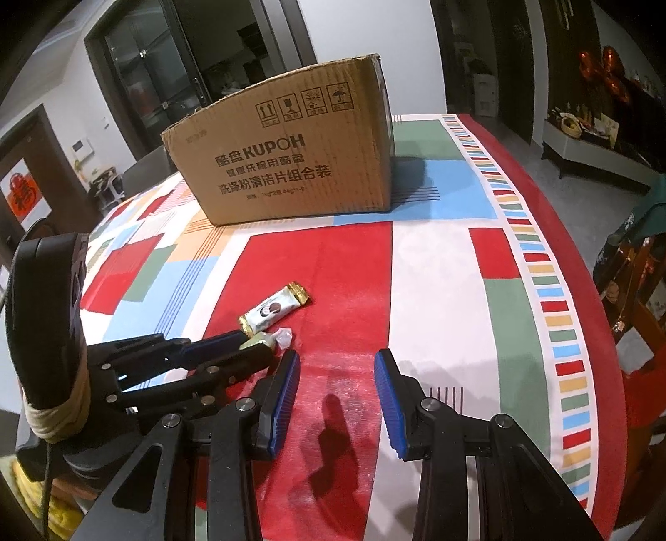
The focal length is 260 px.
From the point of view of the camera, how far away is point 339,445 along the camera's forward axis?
0.13 meters

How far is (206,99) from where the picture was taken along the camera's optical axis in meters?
1.12

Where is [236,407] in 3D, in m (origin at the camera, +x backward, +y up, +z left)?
(-0.076, -0.041, 0.034)

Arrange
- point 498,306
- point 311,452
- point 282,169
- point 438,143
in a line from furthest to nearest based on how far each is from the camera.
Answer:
1. point 438,143
2. point 282,169
3. point 498,306
4. point 311,452

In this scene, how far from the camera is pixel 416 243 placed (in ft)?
0.69

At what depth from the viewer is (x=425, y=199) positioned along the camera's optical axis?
0.25 m

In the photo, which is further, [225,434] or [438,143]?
[438,143]

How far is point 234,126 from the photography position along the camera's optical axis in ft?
0.62

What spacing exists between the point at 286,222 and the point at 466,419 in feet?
0.84

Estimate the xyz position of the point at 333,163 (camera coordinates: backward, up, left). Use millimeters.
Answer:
(-209, 109, 3)

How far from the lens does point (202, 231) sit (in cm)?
32.4

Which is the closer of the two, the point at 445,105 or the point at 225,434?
the point at 225,434

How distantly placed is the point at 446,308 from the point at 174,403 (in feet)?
0.57

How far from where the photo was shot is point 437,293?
0.18 m

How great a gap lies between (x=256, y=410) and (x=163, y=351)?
10.7 cm

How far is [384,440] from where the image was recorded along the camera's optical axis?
4.89 inches

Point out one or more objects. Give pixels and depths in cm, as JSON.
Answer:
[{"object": "candy", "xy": [260, 341], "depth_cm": 17.4}, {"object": "bar", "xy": [274, 309], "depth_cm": 18.9}]

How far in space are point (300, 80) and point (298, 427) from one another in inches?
9.63
